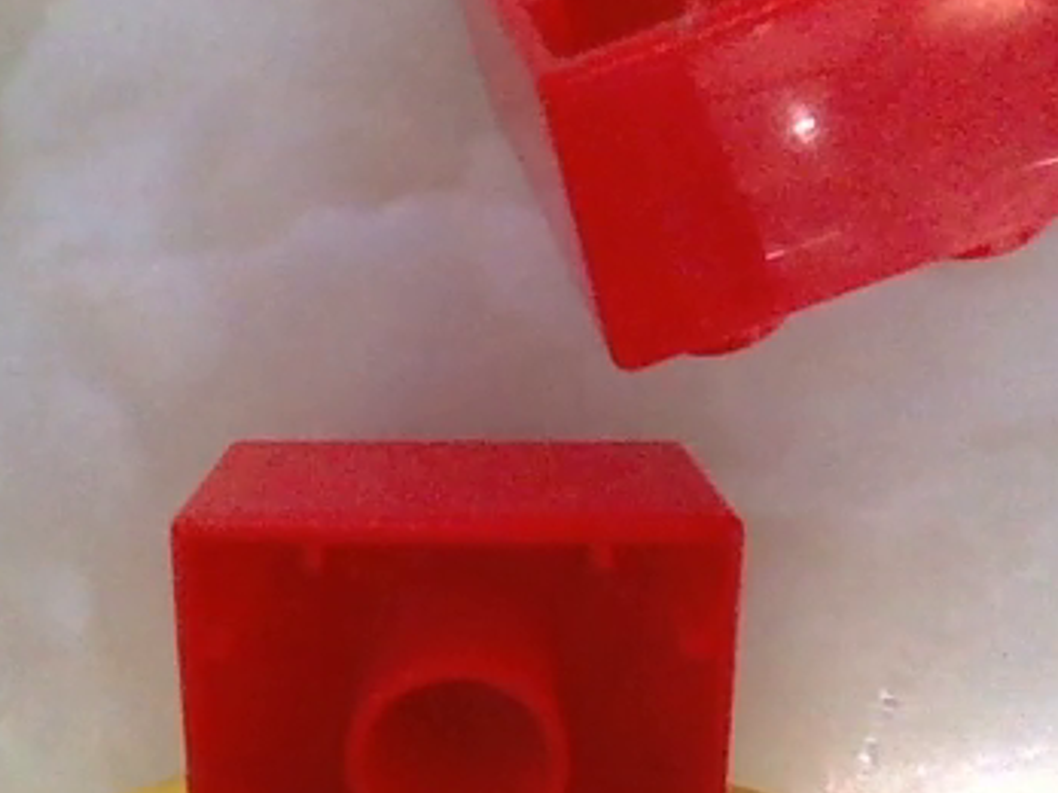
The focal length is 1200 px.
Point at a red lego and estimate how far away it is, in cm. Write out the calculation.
Pixel: (455, 648)
Edge pixels: (190, 785), (724, 785)
Span in pixels = 724 − 190 = 534 px
Actual span ≈ 3.1 cm
Distance = focal length × actual span / span in pixels = 1200 × 3.1 / 534 = 7.0 cm
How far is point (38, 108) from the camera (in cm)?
8.6
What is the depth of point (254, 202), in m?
0.088
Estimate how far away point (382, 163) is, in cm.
8.7
